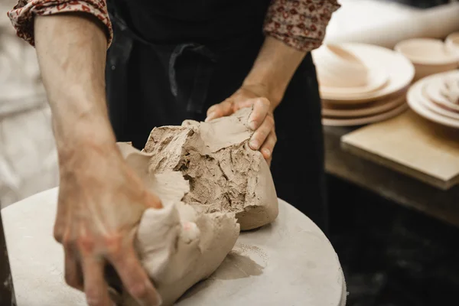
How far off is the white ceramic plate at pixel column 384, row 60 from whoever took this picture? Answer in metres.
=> 1.84
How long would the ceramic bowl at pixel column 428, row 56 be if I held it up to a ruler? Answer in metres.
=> 0.17
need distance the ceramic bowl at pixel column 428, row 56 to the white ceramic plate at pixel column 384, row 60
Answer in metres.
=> 0.21
